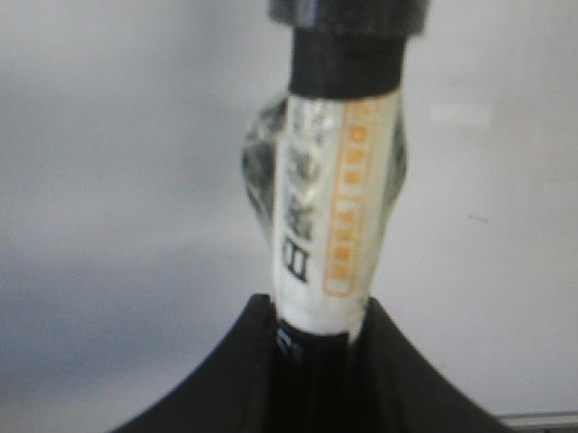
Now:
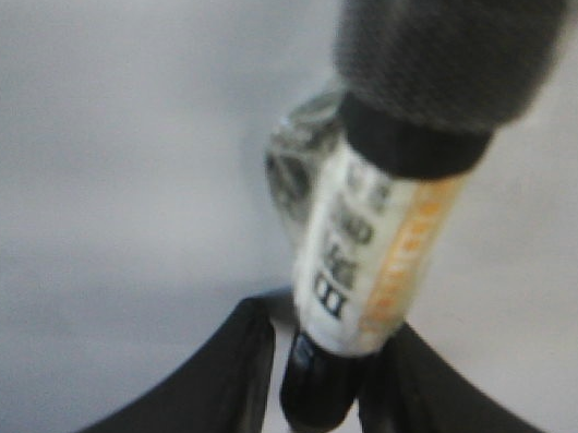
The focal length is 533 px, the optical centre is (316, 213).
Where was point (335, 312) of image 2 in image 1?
moved
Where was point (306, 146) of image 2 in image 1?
moved
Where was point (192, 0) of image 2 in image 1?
out of view
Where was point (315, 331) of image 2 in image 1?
moved
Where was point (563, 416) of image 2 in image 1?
[446, 324]
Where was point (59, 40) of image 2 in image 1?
out of view
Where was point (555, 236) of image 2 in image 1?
hidden
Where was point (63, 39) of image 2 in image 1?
out of view
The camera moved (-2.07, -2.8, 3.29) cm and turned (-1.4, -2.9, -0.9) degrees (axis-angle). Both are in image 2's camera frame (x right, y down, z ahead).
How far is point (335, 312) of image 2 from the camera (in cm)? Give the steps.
In image 1: it moved, so can't triangulate
Depth ≈ 7.9 cm
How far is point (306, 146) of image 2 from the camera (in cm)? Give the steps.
In image 1: it moved, so can't triangulate
Depth ≈ 7.6 cm
